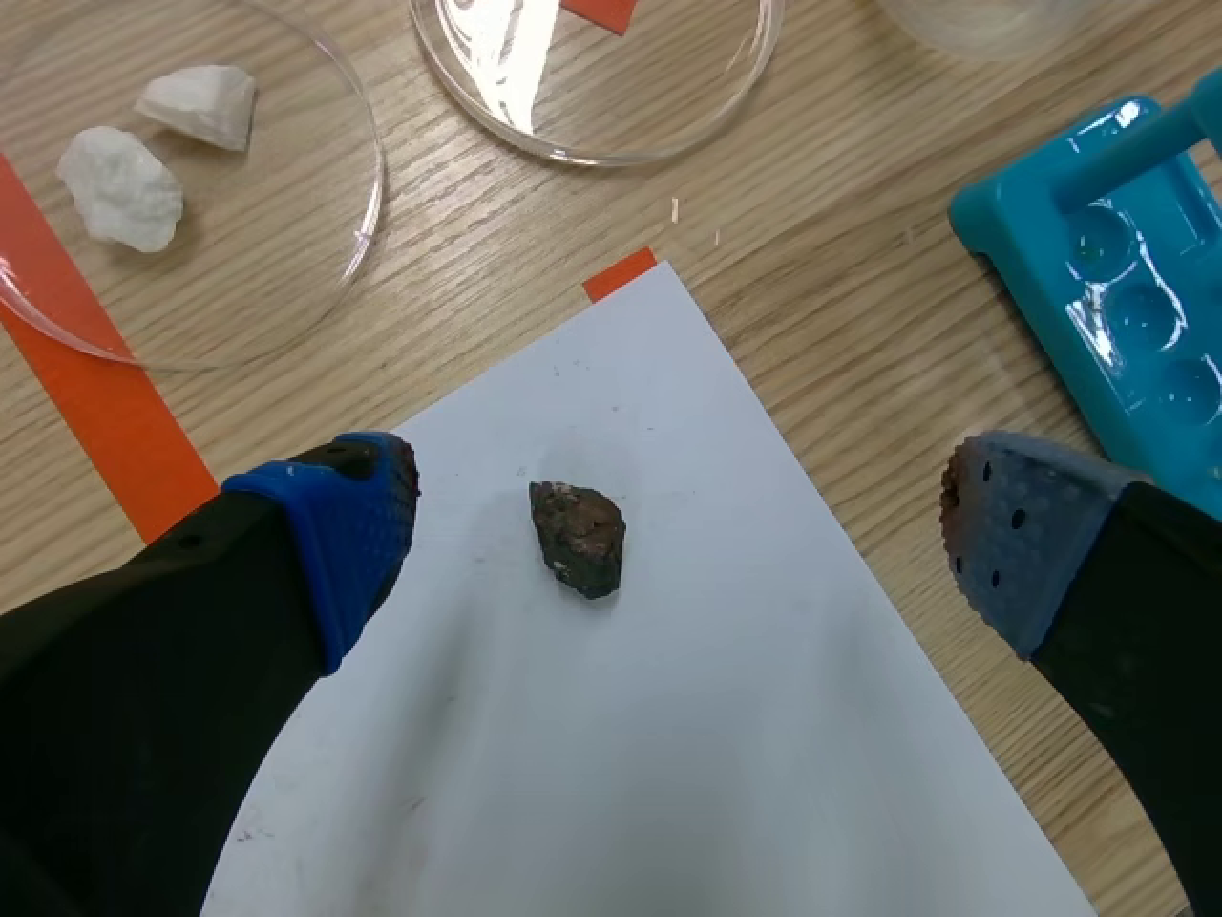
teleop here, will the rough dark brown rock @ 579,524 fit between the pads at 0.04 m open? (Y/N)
Y.
